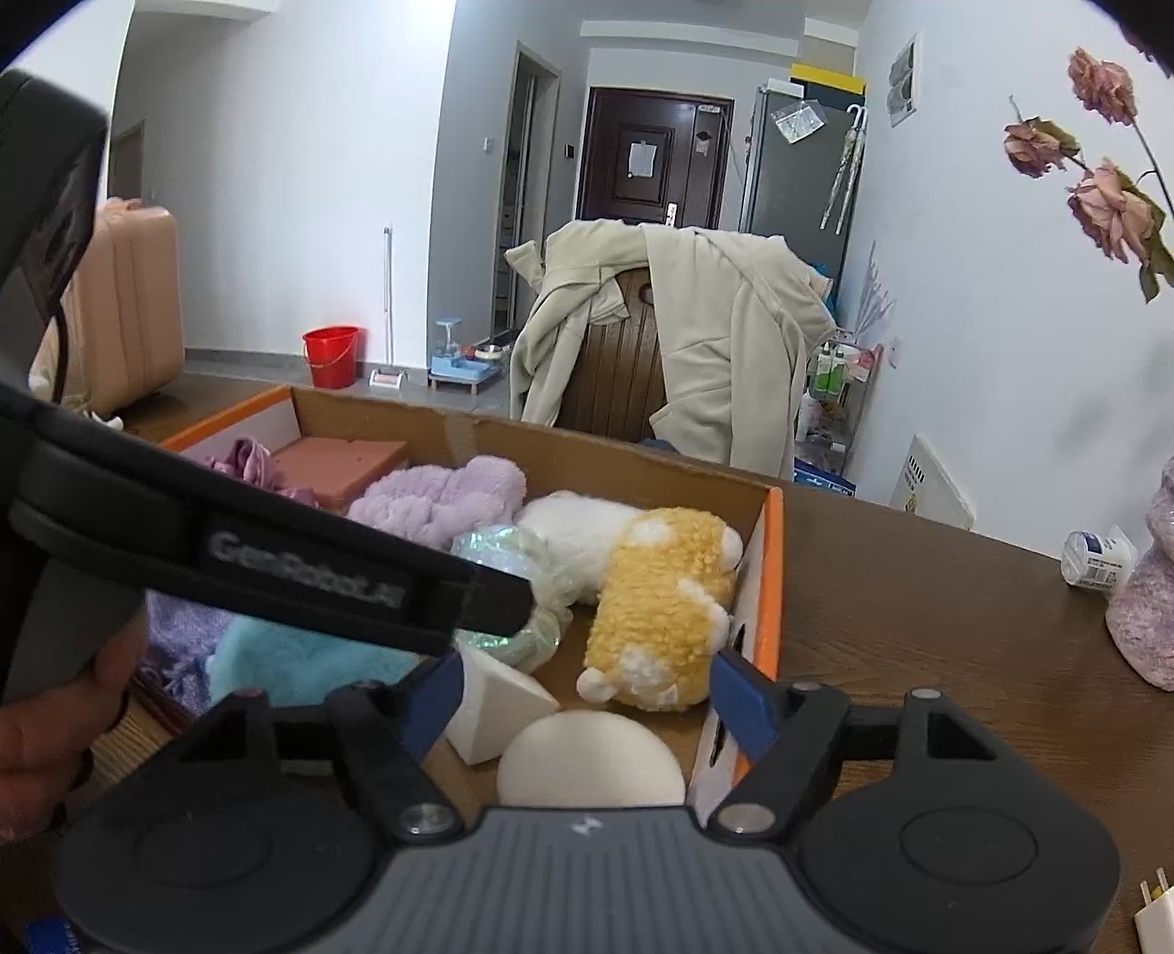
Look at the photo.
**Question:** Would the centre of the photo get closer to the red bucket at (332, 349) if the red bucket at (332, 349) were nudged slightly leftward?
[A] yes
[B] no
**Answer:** B

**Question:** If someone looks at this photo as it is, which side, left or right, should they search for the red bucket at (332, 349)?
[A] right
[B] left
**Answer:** B

